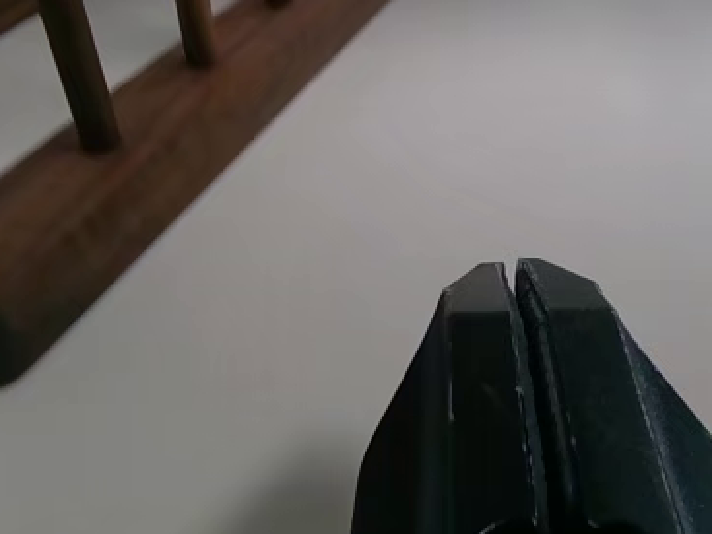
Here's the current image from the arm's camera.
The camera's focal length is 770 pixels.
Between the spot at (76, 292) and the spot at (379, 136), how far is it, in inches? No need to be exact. about 3 in
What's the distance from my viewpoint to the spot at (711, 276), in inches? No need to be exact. about 6 in
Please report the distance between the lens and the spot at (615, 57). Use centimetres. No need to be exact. about 21 cm
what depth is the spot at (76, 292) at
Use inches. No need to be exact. about 6 in
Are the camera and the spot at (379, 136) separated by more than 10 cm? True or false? true
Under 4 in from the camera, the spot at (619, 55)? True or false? false
